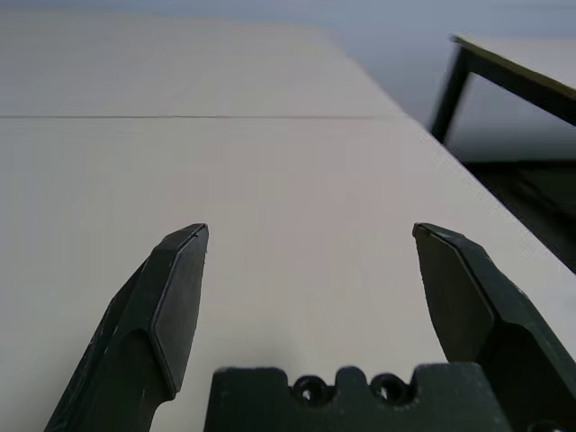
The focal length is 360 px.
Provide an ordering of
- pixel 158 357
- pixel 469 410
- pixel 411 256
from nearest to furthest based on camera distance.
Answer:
pixel 469 410, pixel 158 357, pixel 411 256

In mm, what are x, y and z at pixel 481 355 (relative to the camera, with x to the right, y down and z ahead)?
(47, 33, 83)

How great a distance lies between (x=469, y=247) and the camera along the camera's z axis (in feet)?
0.324

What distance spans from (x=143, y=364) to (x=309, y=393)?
0.039m

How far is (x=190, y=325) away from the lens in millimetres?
102

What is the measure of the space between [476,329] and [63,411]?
3.47 inches

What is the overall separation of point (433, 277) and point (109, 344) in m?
0.090

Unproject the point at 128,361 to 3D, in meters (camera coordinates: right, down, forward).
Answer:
(-0.033, 0.031, 0.075)

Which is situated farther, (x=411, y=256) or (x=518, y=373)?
(x=411, y=256)

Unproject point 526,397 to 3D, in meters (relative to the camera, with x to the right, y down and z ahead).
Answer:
(0.051, 0.038, 0.073)

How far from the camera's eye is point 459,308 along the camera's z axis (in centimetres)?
9.3

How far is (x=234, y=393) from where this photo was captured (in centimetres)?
6.1

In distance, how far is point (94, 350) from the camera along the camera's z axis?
0.071m

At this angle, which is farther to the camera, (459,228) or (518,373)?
(459,228)

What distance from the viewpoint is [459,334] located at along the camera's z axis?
92 mm

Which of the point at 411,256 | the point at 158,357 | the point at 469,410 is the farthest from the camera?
the point at 411,256

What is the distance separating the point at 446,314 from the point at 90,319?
7.58 inches

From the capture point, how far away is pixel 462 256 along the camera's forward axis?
0.312 ft

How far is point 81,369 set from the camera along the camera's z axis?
0.068 m

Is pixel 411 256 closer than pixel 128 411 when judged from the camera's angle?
No

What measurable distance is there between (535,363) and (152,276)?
8.7 centimetres

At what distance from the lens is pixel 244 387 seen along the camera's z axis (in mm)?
62
